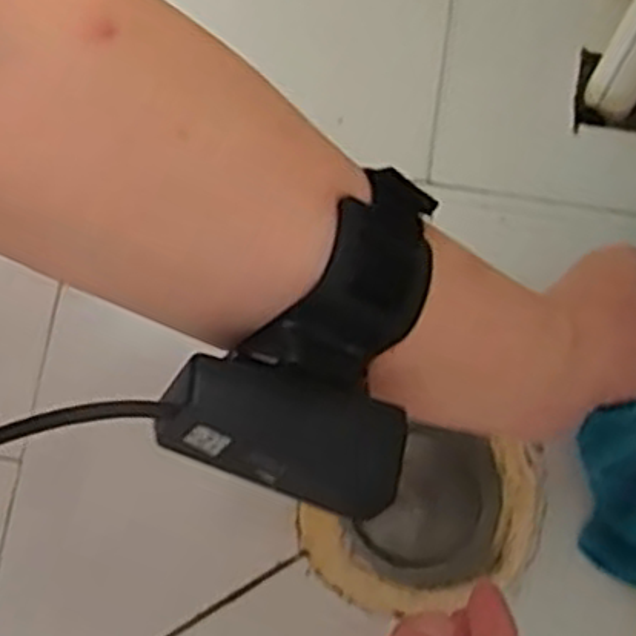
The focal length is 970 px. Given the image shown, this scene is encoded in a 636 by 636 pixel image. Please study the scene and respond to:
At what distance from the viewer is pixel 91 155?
234 millimetres

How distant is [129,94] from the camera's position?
9.10 inches

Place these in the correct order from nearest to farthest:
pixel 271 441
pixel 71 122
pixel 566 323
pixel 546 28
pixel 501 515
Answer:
1. pixel 71 122
2. pixel 271 441
3. pixel 566 323
4. pixel 501 515
5. pixel 546 28

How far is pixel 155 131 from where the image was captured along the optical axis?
23.6cm

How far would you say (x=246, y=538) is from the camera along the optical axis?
512 millimetres

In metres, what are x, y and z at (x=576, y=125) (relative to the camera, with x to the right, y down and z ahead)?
(0.129, -0.096, 0.488)

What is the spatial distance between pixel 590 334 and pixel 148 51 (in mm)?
176

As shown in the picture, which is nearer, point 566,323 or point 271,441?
point 271,441

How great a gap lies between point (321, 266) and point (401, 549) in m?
0.203

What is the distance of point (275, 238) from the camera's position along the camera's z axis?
0.259m

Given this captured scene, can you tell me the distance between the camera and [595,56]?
19.49 inches

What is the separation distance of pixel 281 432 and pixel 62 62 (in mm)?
113

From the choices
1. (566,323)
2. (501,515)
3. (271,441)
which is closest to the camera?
(271,441)

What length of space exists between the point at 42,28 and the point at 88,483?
0.310 m

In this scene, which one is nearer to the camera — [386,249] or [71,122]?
[71,122]

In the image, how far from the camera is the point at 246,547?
511 mm

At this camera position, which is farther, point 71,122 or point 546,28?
point 546,28

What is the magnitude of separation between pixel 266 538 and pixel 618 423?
0.224m

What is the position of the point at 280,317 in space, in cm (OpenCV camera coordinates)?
(-1.1, 0.0, 27.9)

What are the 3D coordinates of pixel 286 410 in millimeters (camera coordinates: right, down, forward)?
(-9, 26, 270)

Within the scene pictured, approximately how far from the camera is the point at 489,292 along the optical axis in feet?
1.020

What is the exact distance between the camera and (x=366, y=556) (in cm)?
44.5
